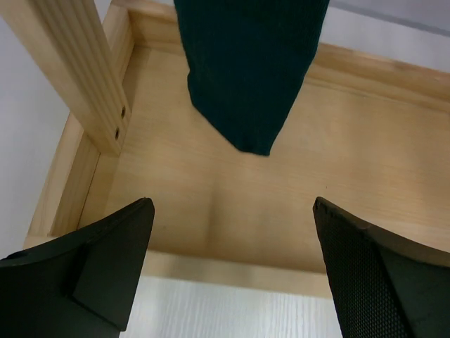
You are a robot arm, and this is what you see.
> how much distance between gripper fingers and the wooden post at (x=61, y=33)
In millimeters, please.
about 116 mm
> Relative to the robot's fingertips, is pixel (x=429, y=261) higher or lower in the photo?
lower
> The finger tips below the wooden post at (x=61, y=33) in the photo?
yes
